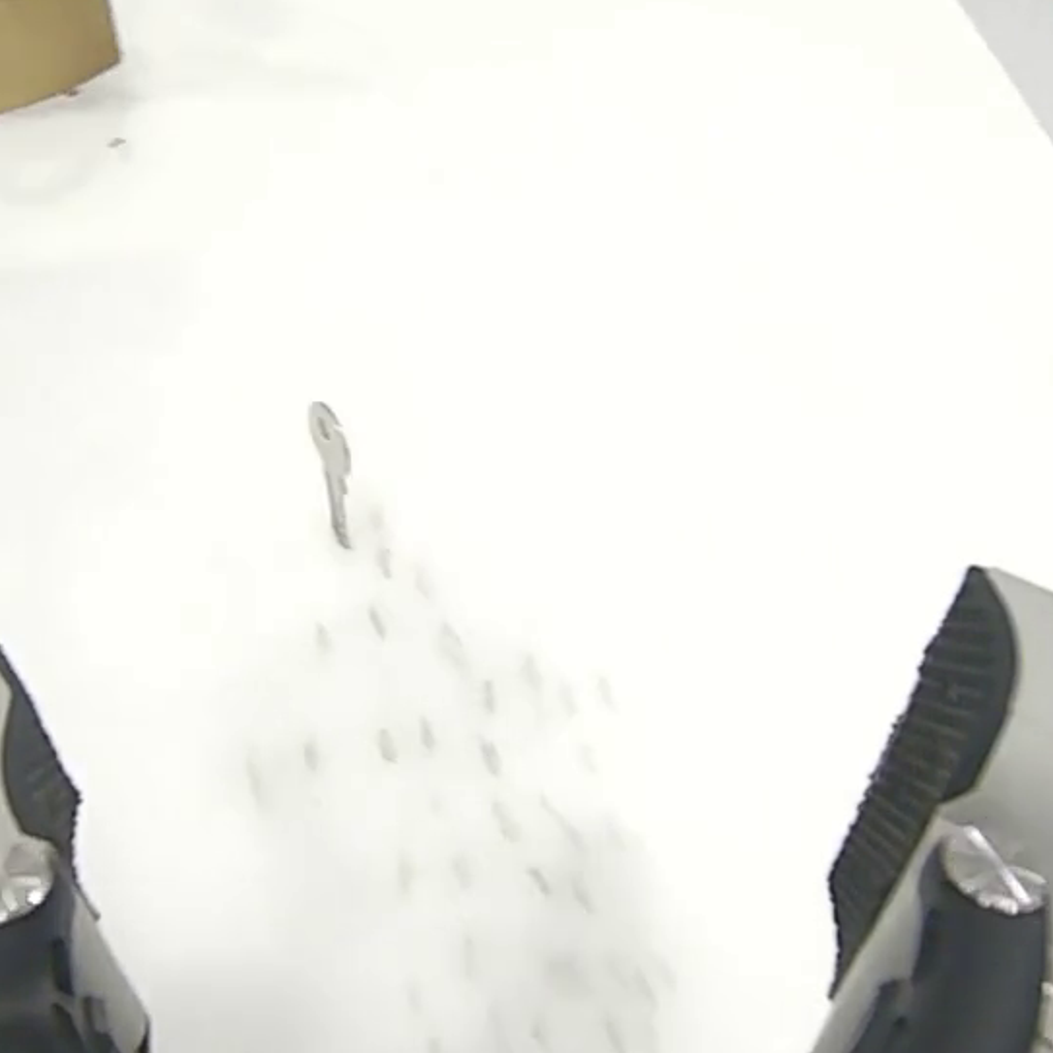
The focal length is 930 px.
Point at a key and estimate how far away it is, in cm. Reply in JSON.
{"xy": [338, 474], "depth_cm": 24.1}
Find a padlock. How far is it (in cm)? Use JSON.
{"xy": [35, 22], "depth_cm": 24.8}
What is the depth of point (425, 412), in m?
0.256
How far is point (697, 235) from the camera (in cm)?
29.9
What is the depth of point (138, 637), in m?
0.219
